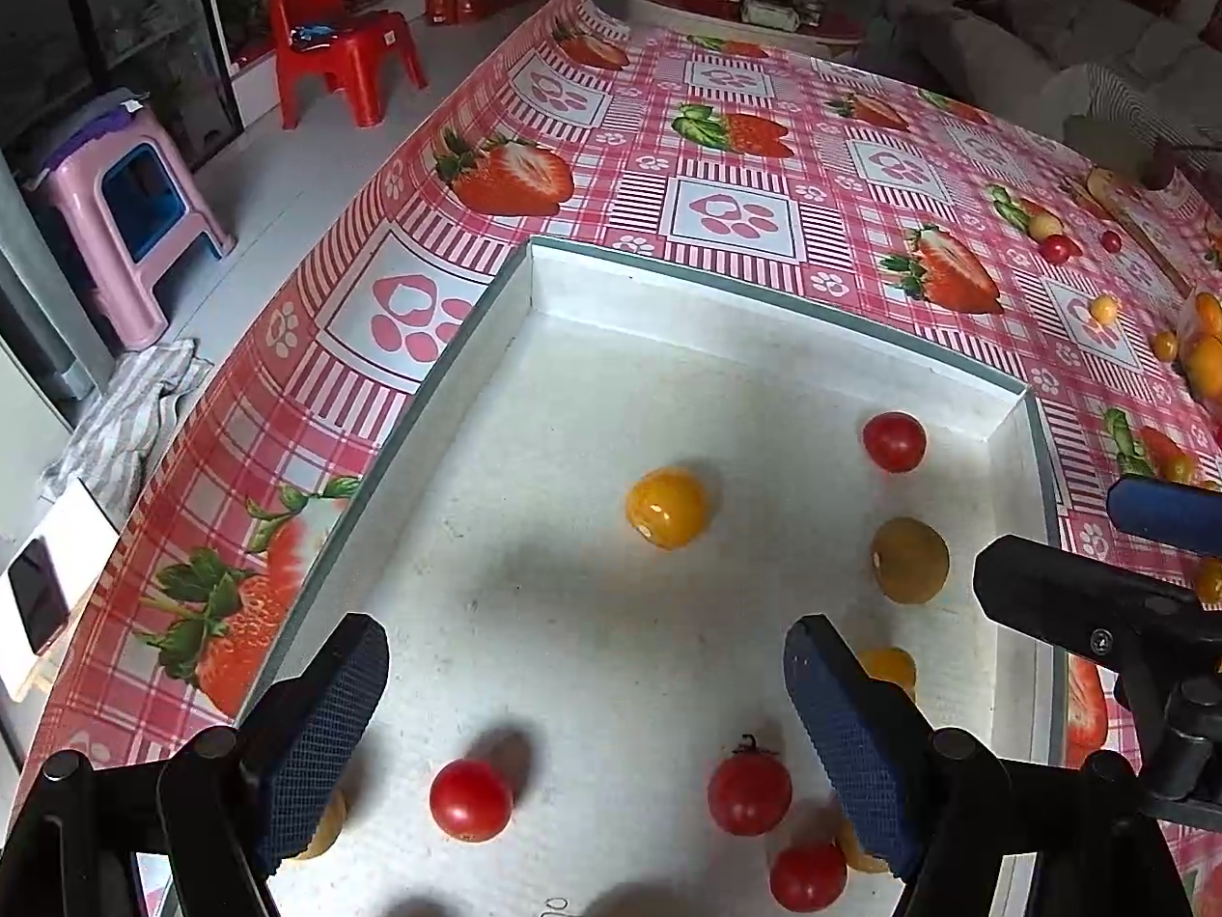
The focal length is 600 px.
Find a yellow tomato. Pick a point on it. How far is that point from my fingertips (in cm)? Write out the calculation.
Where the fingertips would meet: at (584, 616), depth ~ 13.1 cm
Yellow tomato: at (665, 509), depth ~ 16.9 cm
Forward = object depth - fingertip depth = 16.9 - 13.1 = 3.8 cm
Right of the fingertips ~ 2.3 cm
Down from the fingertips ~ -2.1 cm
Distance = sqrt(forward**2 + right**2 + down**2) = sqrt(3.8**2 + 2.3**2 + (-2.1)**2) = 4.9 cm
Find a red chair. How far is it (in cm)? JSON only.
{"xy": [336, 41], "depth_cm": 131.2}
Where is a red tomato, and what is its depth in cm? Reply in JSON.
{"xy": [894, 443], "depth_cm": 18.8}
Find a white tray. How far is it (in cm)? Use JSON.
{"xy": [771, 303], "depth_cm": 20.5}
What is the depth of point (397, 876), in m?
0.121
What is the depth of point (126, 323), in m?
0.938
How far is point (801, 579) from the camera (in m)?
0.174
